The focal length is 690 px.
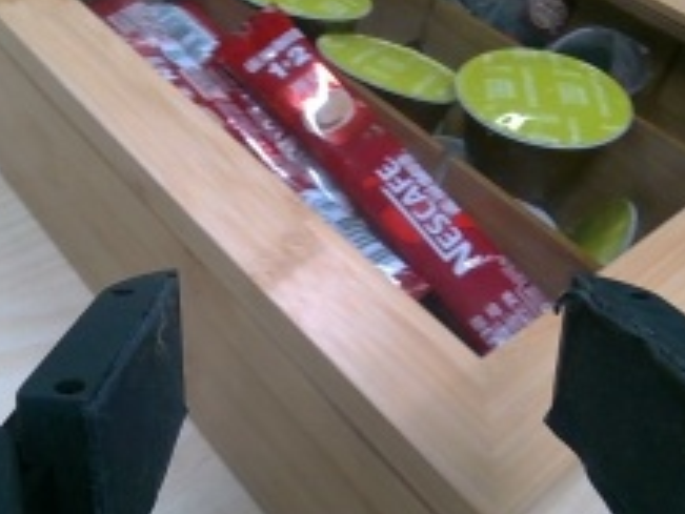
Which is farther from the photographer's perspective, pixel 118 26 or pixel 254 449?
pixel 118 26

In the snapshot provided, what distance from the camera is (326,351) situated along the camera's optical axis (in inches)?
4.96

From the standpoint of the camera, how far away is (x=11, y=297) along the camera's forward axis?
228 millimetres

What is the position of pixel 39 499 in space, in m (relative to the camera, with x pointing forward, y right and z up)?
(0.067, -0.031, -0.025)

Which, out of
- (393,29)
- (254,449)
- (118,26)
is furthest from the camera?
(393,29)

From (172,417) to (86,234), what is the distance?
133mm

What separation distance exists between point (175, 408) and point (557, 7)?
257 millimetres

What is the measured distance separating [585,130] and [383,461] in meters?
0.125

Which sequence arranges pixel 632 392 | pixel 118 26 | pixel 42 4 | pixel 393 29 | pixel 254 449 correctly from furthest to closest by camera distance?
pixel 393 29
pixel 118 26
pixel 42 4
pixel 254 449
pixel 632 392

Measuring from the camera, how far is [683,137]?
0.280m

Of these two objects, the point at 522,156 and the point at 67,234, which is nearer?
the point at 522,156

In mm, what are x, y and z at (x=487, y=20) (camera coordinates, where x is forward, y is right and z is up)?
(290, 59, 97)

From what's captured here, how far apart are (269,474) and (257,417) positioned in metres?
0.020

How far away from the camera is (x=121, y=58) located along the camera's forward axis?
0.184 meters

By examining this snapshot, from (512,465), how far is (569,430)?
0.013m

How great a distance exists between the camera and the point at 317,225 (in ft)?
0.490

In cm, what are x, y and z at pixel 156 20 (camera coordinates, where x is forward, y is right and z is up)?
(22.8, -6.2, 7.8)

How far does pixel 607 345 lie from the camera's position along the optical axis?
87 millimetres

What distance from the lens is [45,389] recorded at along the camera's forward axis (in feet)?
0.224

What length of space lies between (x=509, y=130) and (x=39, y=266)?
0.166 meters

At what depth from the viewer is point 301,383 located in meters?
0.138

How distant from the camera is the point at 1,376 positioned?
20.7 centimetres

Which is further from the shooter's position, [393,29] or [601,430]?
[393,29]
